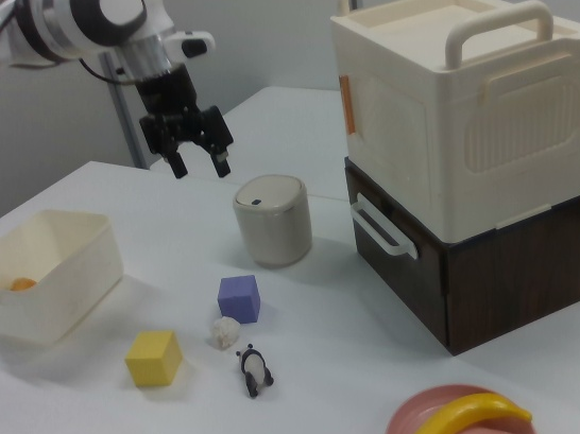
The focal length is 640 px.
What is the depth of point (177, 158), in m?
0.997
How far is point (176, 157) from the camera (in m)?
0.995
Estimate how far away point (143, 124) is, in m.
0.965
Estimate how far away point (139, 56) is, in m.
0.854
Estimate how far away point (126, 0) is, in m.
0.782
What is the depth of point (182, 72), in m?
0.895
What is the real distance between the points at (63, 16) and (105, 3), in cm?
5.0
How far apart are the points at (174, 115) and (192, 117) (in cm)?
3.2
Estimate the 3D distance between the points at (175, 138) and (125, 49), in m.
0.148
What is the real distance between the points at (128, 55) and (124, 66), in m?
0.021
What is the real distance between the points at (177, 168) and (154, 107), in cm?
12.5
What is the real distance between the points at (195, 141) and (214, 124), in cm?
4.2
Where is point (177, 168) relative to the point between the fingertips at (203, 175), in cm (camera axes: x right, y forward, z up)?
-4.2, 1.4, 1.3
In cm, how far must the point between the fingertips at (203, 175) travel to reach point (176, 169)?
4.7
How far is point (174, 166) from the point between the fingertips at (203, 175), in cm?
4.9
